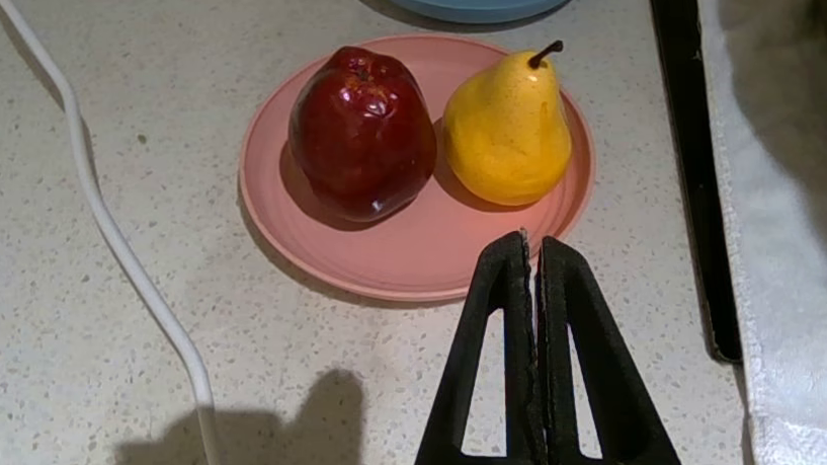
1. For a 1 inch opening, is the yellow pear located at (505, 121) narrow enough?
no
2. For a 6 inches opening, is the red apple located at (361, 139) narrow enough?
yes
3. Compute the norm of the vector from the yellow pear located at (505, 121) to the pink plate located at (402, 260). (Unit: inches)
3.4 inches
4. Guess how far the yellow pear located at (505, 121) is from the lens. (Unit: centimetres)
31.2 centimetres
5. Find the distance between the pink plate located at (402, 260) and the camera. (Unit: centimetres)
33.2 centimetres
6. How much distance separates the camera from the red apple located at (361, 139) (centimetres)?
28.9 centimetres
